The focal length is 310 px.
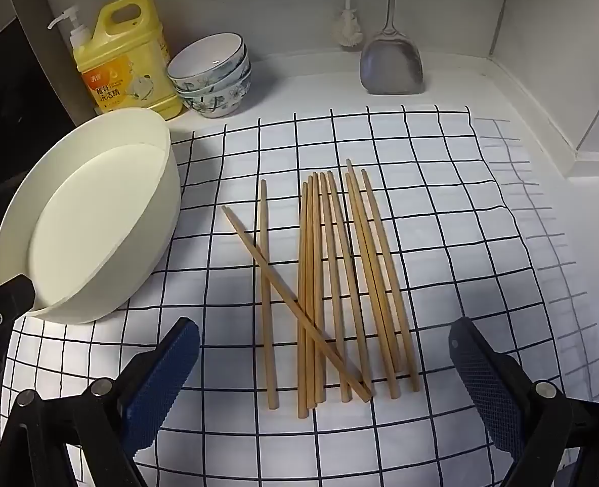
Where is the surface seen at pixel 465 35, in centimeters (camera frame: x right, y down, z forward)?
(28.2, -36.7, 39.8)

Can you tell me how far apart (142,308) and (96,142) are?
0.272 m

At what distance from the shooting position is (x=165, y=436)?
0.217 metres

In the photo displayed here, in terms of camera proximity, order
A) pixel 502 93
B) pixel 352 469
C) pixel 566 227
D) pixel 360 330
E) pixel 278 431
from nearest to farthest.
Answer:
pixel 352 469, pixel 278 431, pixel 360 330, pixel 566 227, pixel 502 93

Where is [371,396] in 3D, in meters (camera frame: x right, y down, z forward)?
(0.056, 0.124, 0.225)

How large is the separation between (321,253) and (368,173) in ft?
0.385

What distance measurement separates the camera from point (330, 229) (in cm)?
30.5

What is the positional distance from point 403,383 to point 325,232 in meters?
0.162

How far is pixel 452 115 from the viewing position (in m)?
0.355

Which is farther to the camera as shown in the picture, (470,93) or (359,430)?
(470,93)

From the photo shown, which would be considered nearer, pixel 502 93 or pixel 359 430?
pixel 359 430

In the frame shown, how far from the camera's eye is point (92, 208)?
1.105 ft

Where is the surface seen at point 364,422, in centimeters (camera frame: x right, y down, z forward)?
(4.9, 14.3, 21.5)

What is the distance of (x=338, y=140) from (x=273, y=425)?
31.8 cm

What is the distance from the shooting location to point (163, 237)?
29.4 centimetres

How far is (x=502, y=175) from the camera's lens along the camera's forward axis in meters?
0.324

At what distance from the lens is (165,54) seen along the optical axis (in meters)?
0.360

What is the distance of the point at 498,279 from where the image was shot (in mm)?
260

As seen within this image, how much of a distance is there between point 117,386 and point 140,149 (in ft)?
1.289

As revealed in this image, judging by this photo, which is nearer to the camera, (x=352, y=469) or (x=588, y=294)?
(x=352, y=469)

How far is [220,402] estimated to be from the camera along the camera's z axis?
0.234 meters

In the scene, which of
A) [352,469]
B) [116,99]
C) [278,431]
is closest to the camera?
[352,469]

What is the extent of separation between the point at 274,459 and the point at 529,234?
0.341m
